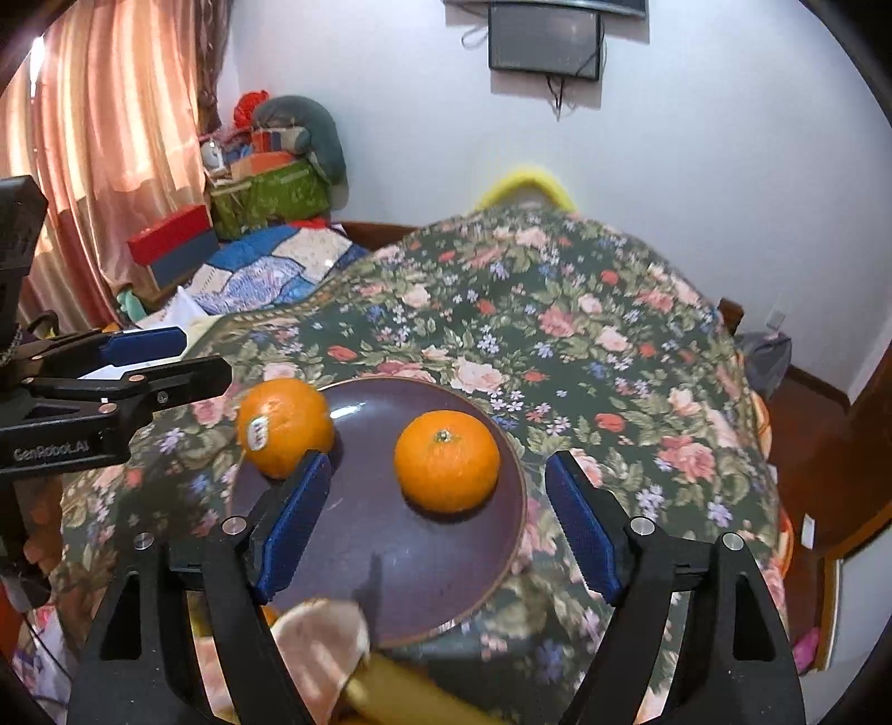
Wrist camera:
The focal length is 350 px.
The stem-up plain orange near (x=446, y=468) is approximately 63 mm in width.
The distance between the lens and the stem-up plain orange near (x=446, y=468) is 183 mm.
